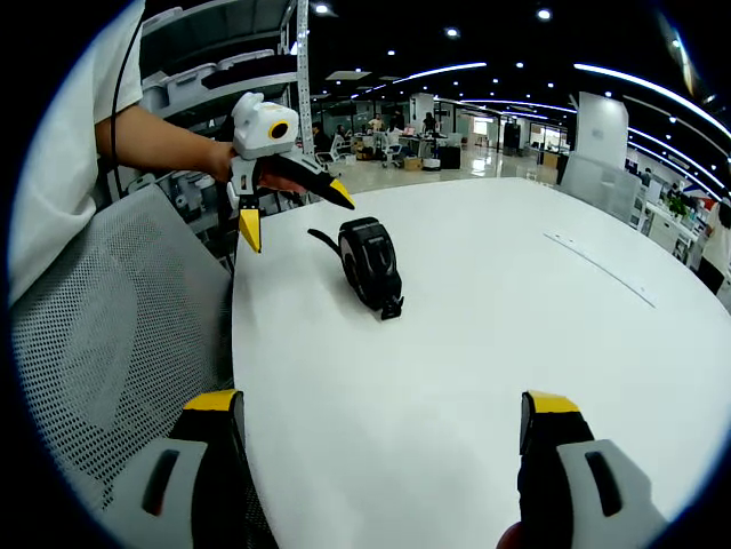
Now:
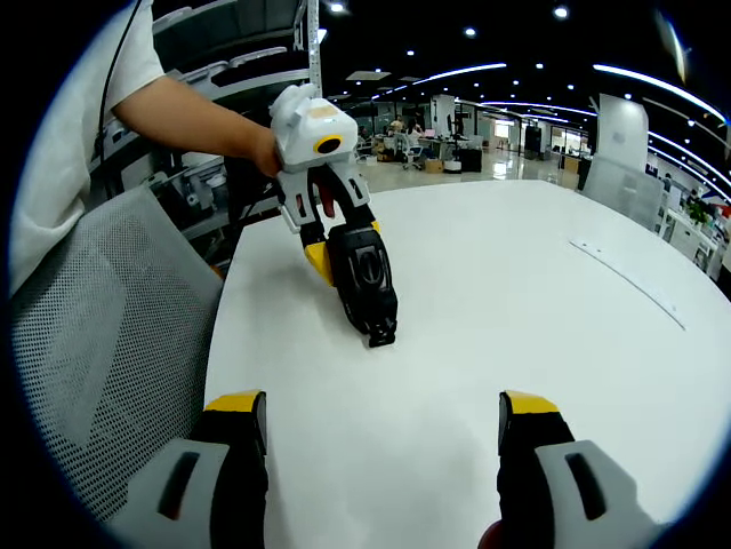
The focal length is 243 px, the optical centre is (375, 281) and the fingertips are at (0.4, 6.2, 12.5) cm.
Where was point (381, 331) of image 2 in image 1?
[390, 305]
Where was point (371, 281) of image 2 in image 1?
[383, 266]
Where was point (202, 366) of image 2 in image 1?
[224, 352]
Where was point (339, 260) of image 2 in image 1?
[353, 249]
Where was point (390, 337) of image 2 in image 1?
[397, 311]
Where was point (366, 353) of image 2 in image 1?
[379, 325]
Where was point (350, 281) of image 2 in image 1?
[363, 267]
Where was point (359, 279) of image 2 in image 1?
[372, 265]
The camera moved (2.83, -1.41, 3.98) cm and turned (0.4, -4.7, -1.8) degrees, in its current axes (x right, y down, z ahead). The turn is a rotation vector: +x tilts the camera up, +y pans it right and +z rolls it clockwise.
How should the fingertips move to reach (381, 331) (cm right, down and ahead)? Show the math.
Match in image 1: (390, 305)
Lens distortion: small
Corrected for the turn = (390, 305) rotated by (-0.4, 4.7, 1.8) degrees = (409, 308)
Shift in x = 409 − 381 = 28 px
Pixels from centre = 409 − 375 = 34 px
Depth = (focal length × move right − pixels from centre × move ahead) ÷ shift = (243 × 2.83 − 34 × 3.98) ÷ 28 = (687.69 − 135.32) ÷ 28 = 552.37 ÷ 28 = 19.7 cm
Right of the camera = (x − centre x) × depth ÷ focal length = (381 − 375) × 19.7 ÷ 243 = 0.5 cm
Down from the camera = (y − centre y) × depth ÷ focal length = (331 − 281) × 19.7 ÷ 243 = 4.1 cm
Offset = (right, down, depth) − fingertips = (0.5, 4.1, 19.7) − (0.4, 6.2, 12.5) = (0.1, -2.1, 7.2) cm
Between the fingers? no
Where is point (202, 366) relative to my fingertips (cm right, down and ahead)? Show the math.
Match in image 1: (224, 352)
Lens distortion: too large to triangulate
Depth ≈ 20.8 cm
Right of the camera ≈ -19.2 cm
Down from the camera ≈ 9.4 cm
Offset = (right, down, depth) − fingertips = (-19.2, 9.4, 20.8) − (0.4, 6.2, 12.5) = (-19.6, 3.2, 8.3) cm
Between the fingers? no
